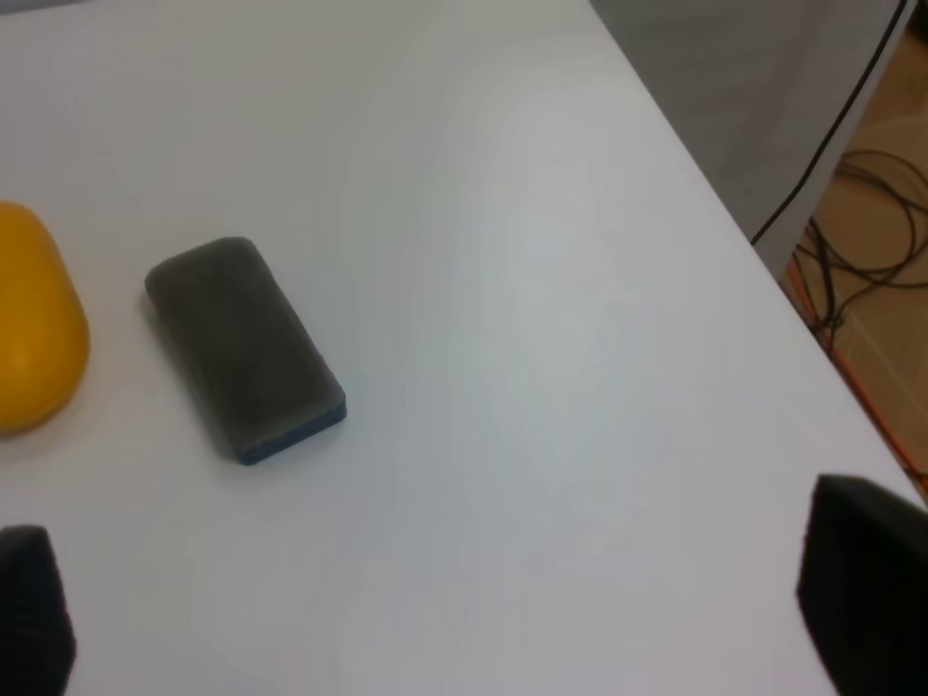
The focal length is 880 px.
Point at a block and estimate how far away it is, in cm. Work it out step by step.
Pixel: (244, 350)
Edge pixels: (183, 378), (298, 316)
Apparent span = √((298 - 183)² + (378 - 316)²) = 131 px
Real span ≈ 5.0 cm
Depth = focal length × real span / apparent span = 880 × 5.0 / 131 = 33.6 cm
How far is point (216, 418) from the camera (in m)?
0.333
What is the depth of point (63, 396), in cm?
33.8
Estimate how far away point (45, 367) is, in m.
0.333
